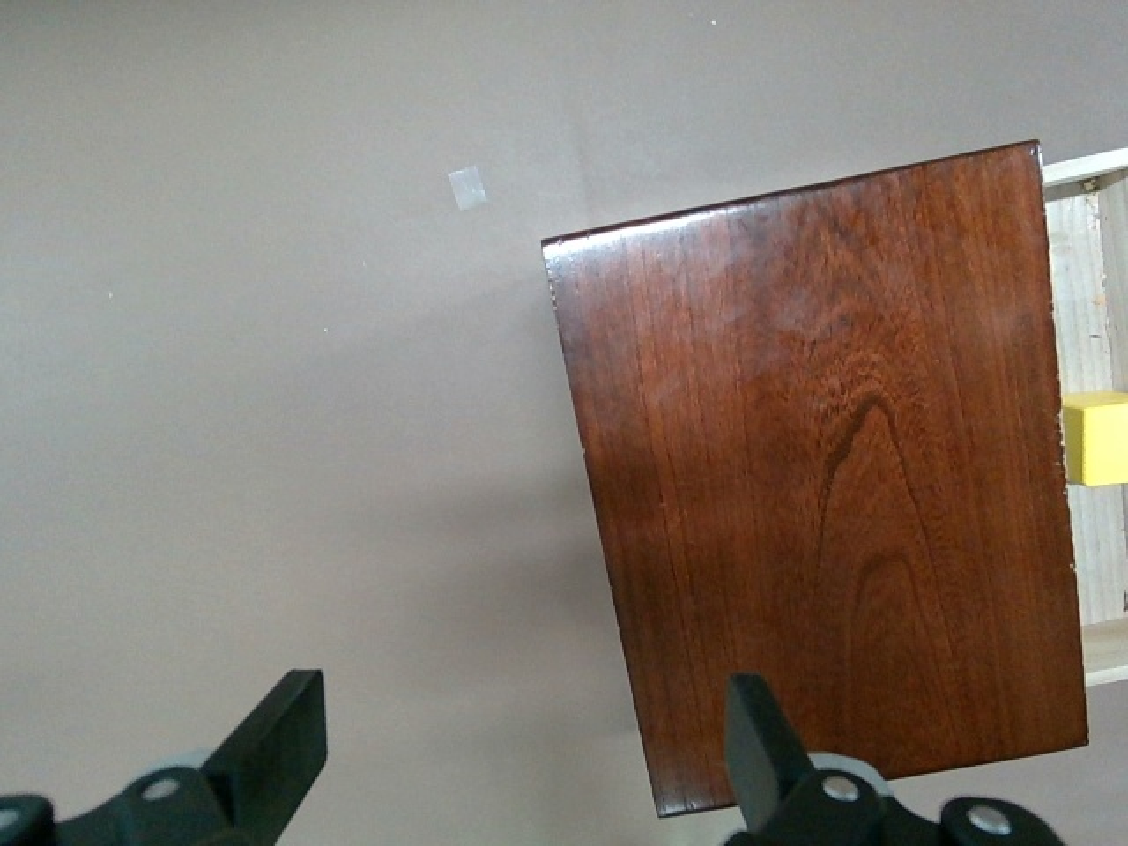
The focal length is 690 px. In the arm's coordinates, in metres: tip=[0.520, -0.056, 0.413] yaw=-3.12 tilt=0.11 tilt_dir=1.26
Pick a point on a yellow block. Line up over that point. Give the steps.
Yellow block: pixel (1095, 418)
Spot straight below the gripper: (575, 407)
Error right in the picture ≈ 0.317 m
Error up in the picture ≈ 0.014 m
Picture right, in the arm's axes = (cos(yaw), sin(yaw)) = (cos(-3.12), sin(-3.12)) = (-1.000, -0.022)
Picture up, in the arm's axes = (-sin(yaw), cos(yaw)) = (0.022, -1.000)
Move = error right × picture right + error up × picture up = 0.317 × (-1.000, -0.022) + 0.014 × (0.022, -1.000) = (-0.317, -0.021) m
Goal = tip + move = (0.520, -0.056) + (-0.317, -0.021) = (0.203, -0.077) m
Distance to move = √((-0.317)² + (-0.021)²) = 0.318 m
Already lined up (within 0.02 m)? 0.318 ≥ 0.02, so no
